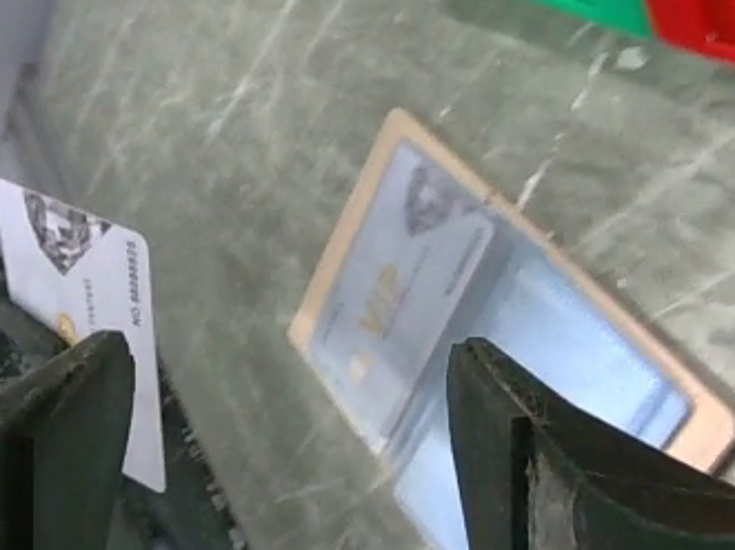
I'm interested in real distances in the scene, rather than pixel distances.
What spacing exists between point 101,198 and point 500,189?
348 millimetres

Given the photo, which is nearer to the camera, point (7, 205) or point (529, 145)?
point (7, 205)

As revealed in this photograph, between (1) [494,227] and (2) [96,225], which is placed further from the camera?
(1) [494,227]

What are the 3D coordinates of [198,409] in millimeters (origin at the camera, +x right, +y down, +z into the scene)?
(-83, 65, 426)

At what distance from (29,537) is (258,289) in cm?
29.3

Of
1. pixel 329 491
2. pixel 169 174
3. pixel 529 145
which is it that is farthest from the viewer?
pixel 169 174

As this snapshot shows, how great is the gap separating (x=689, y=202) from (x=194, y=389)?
279mm

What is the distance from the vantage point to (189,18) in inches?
17.99

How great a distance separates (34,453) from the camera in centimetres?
9.5

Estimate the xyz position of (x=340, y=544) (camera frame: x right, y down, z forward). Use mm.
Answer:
(-10, 100, 329)

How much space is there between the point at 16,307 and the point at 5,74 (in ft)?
1.71

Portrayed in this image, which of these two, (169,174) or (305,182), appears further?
(169,174)

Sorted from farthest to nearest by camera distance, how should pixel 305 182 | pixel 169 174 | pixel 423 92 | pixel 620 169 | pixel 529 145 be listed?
pixel 169 174 > pixel 305 182 > pixel 423 92 > pixel 529 145 > pixel 620 169

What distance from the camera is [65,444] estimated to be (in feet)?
0.35

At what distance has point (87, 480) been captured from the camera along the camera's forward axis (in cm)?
11.8

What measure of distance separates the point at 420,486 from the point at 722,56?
0.556 ft

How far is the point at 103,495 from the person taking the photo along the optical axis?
12.7 cm

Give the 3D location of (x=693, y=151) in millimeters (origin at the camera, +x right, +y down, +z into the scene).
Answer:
(81, -31, 220)

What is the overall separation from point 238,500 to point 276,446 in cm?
4.2

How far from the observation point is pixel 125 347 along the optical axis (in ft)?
0.46

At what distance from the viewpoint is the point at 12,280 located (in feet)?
0.78

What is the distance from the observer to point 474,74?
0.28 meters

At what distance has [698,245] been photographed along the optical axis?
218mm
